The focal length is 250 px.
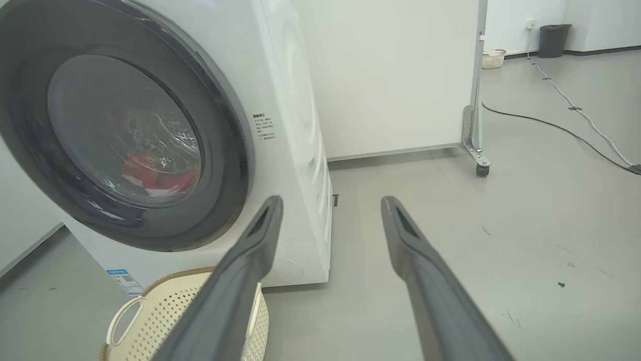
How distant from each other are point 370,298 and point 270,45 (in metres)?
0.546

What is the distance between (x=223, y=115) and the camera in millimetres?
384

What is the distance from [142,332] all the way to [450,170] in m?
1.076

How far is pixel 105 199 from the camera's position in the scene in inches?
19.41

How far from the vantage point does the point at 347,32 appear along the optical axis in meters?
0.864

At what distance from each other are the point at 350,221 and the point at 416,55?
60.3cm

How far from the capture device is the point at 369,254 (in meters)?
0.692

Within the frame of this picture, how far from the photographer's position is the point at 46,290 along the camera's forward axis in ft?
2.663

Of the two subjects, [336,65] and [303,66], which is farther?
[336,65]

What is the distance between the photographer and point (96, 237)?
1.761 feet

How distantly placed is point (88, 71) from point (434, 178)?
3.297 feet

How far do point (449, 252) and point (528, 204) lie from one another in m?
0.325

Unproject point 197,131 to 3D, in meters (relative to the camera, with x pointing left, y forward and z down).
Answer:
(0.204, 0.420, -0.081)

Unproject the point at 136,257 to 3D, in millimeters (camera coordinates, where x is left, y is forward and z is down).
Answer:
(427, 564, 177)

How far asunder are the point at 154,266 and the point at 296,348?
15.28 inches

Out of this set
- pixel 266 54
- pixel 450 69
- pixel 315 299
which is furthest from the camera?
pixel 450 69

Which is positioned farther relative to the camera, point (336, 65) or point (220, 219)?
point (336, 65)

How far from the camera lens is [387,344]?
0.467 meters

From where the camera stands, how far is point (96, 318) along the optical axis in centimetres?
66.7

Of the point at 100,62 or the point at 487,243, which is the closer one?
the point at 100,62

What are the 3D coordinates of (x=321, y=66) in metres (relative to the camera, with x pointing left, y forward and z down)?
(-0.003, 0.920, -0.402)

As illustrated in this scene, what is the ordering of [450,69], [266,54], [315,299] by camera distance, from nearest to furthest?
[266,54]
[315,299]
[450,69]

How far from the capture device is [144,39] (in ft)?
1.150
